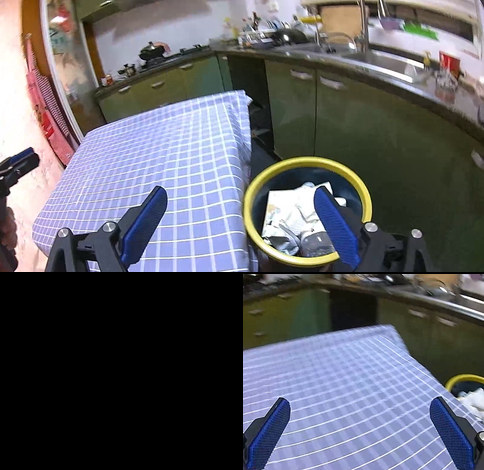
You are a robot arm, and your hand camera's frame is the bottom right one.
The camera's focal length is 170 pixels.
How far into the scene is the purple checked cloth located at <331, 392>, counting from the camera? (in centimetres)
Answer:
I'd say 37.7 cm.
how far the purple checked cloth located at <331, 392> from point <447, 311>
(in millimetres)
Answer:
I get 686 mm.
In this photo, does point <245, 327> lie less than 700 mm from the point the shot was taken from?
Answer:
No
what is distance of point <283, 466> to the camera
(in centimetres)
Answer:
It's 22.7 cm away.
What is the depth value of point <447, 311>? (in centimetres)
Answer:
Looks like 73.2 cm.
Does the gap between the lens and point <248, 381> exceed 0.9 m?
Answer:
No
